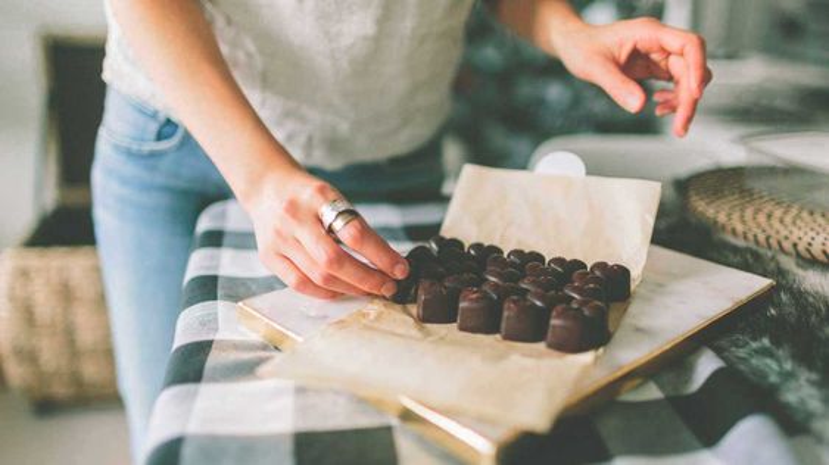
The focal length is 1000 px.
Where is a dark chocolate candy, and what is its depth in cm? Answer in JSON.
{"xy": [523, 321], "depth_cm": 67.2}
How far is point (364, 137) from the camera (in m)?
0.994
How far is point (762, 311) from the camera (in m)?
0.778
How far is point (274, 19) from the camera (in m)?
0.897
